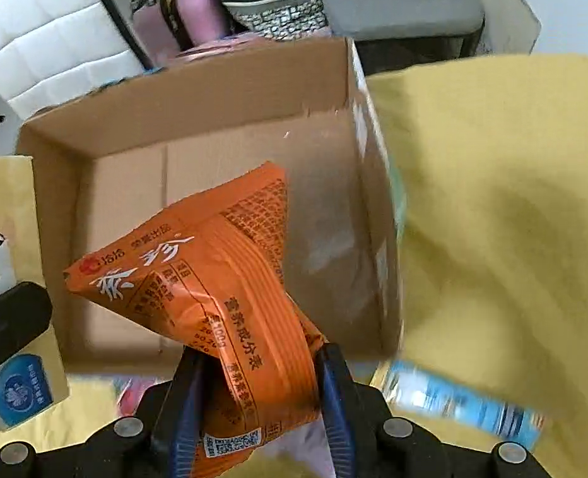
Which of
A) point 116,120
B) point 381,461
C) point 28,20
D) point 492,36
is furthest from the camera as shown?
point 492,36

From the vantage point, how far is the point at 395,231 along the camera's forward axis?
0.250 metres

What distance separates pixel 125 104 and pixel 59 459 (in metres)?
0.353

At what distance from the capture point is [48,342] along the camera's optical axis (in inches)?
5.14

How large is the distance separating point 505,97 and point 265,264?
41.1 cm

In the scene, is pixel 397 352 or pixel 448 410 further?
pixel 448 410

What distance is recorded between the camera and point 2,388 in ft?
0.345

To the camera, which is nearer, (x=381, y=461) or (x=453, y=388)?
(x=381, y=461)

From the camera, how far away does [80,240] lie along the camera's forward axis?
1.324ft

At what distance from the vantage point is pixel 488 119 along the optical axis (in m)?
0.380

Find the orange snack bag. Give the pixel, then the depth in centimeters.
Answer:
(214, 292), 10.4 centimeters

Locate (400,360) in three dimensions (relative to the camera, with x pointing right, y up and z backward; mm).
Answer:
(96, -107, -327)

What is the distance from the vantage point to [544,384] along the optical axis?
292mm

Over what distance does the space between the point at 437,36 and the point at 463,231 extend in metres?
0.755

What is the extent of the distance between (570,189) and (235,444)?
40.5 centimetres

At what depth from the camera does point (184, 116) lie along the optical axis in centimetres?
37.9

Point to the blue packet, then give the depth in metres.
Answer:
[460, 403], 0.298 metres

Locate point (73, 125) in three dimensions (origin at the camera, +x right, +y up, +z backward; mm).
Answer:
(-234, 124, -357)

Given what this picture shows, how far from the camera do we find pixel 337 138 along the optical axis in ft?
1.282
